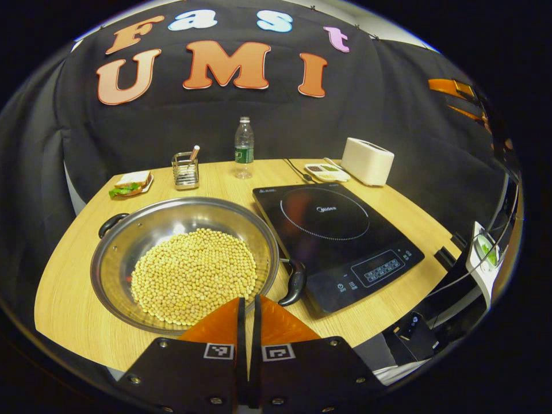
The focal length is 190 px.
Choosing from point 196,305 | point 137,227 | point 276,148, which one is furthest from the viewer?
point 276,148

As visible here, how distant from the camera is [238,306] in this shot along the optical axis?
4.54 inches

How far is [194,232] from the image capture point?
0.314 meters

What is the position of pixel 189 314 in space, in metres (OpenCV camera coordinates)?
(-0.107, 0.164, 0.184)

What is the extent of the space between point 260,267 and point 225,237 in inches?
3.84

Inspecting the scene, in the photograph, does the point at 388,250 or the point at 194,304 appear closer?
the point at 194,304

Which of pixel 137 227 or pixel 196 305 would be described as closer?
pixel 196 305

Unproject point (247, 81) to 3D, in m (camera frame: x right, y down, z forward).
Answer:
(-0.085, -0.563, 0.564)

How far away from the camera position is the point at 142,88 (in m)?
0.435

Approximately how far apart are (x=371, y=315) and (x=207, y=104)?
86.9 centimetres

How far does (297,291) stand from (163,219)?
0.266 metres

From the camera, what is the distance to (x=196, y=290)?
8.79 inches

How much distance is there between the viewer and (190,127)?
0.633m

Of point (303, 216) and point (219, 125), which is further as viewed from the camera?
point (219, 125)

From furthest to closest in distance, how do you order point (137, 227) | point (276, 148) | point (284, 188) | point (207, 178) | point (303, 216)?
point (276, 148) → point (207, 178) → point (284, 188) → point (303, 216) → point (137, 227)

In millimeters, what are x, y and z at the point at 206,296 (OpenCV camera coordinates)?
(-95, 147, 221)

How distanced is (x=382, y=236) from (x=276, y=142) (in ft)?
1.952

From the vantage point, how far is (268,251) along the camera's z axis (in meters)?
0.248

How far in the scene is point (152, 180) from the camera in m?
0.513

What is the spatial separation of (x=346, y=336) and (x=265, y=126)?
0.780 meters

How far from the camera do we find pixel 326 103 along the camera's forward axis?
0.655 m

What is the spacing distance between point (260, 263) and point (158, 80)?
2.676 ft

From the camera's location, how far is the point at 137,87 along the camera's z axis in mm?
421
